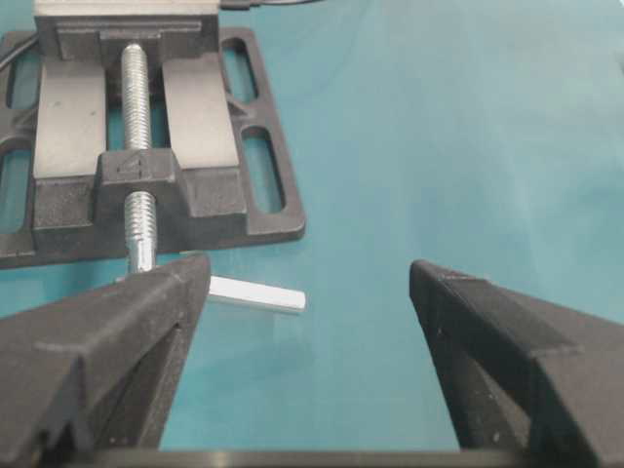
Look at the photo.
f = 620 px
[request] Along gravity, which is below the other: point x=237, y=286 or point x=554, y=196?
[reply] point x=554, y=196
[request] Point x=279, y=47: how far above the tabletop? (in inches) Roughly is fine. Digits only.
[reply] 0
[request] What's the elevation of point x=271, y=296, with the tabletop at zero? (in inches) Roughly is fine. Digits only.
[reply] 1
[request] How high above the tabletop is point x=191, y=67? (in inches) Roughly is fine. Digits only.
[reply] 1
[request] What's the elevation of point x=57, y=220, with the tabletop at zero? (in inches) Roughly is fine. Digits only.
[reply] 1
